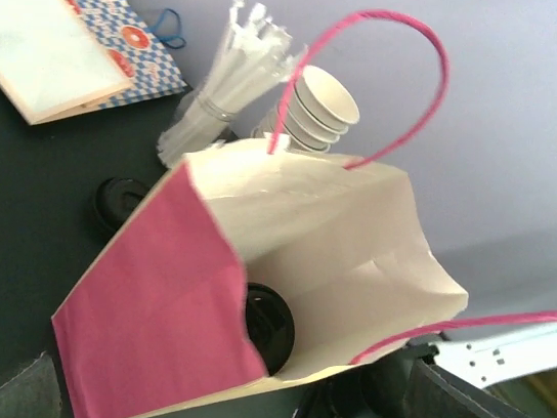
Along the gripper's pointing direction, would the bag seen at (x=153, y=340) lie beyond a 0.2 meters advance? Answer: No
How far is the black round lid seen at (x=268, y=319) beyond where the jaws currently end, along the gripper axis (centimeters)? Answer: 24 centimeters more.
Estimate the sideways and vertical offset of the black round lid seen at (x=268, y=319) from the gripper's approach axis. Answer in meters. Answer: It's 0.03 meters right and 0.15 meters down in the gripper's frame.
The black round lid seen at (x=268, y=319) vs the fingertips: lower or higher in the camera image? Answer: In the camera image, the black round lid seen at (x=268, y=319) appears higher than the fingertips.
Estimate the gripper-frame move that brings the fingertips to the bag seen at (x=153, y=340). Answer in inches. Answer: The hand-frame displacement from the fingertips to the bag seen at (x=153, y=340) is 2 inches left, 3 inches down and 5 inches forward.
